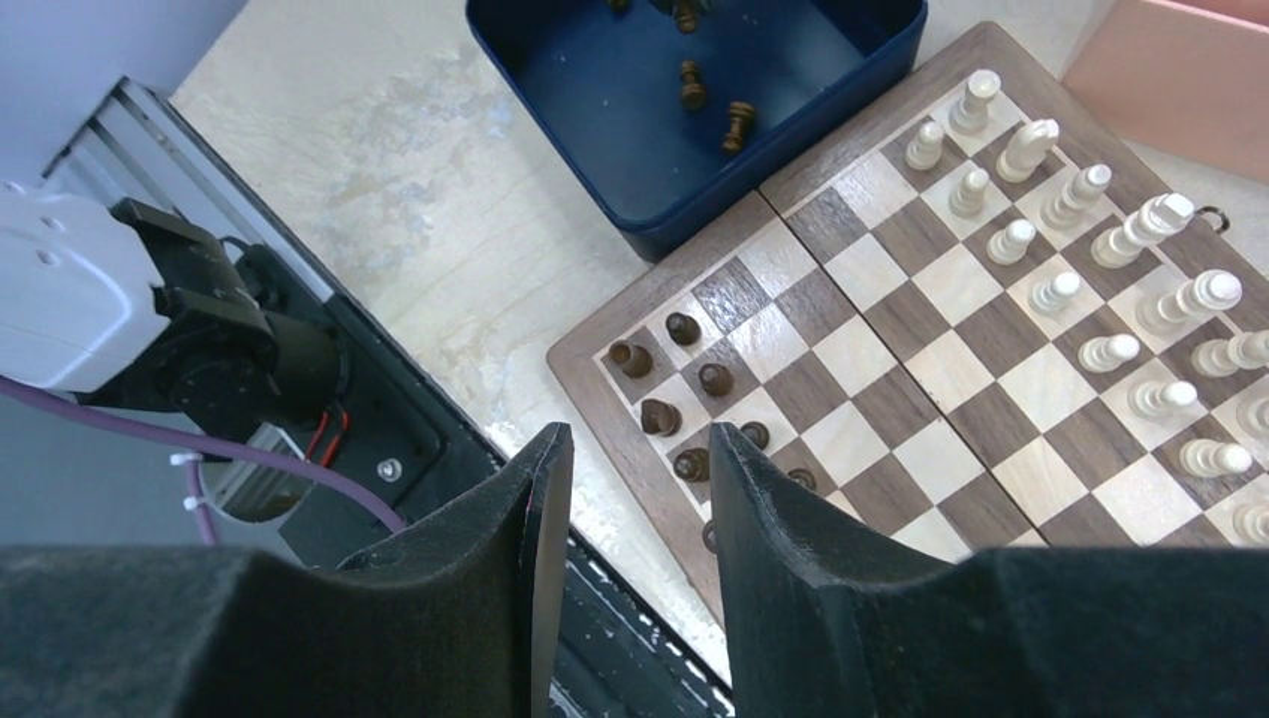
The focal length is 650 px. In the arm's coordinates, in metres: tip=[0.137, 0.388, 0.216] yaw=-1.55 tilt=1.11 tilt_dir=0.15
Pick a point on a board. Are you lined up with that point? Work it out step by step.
Board: at (918, 389)
Where the gripper would land if it went straight down: (735, 470)
Error right in the image ≈ 0.087 m
Error up in the image ≈ 0.036 m
Image right, in the arm's axes = (cos(yaw), sin(yaw)) = (cos(-1.55), sin(-1.55)) = (0.021, -1.000)
Image up, in the arm's axes = (-sin(yaw), cos(yaw)) = (1.000, 0.021)
Move = error right × image right + error up × image up = 0.087 × (0.021, -1.000) + 0.036 × (1.000, 0.021) = (0.038, -0.086) m
Goal = tip + move = (0.137, 0.388) + (0.038, -0.086) = (0.175, 0.302) m
Length of the move = √(0.038² + (-0.086)²) = 0.094 m
Lined up (within 0.02 m)? 0.094 ≥ 0.02, so no
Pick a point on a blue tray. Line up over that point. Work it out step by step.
Blue tray: at (804, 59)
Where the gripper would land if it went straight down: (735, 470)
Error right in the image ≈ 0.044 m
Error up in the image ≈ 0.229 m
Image right, in the arm's axes = (cos(yaw), sin(yaw)) = (cos(-1.55), sin(-1.55)) = (0.021, -1.000)
Image up, in the arm's axes = (-sin(yaw), cos(yaw)) = (1.000, 0.021)
Move = error right × image right + error up × image up = 0.044 × (0.021, -1.000) + 0.229 × (1.000, 0.021) = (0.230, -0.039) m
Goal = tip + move = (0.137, 0.388) + (0.230, -0.039) = (0.367, 0.349) m
Length of the move = √(0.230² + (-0.039)²) = 0.233 m
Lined up before moving (within 0.02 m)? 0.233 ≥ 0.02, so no
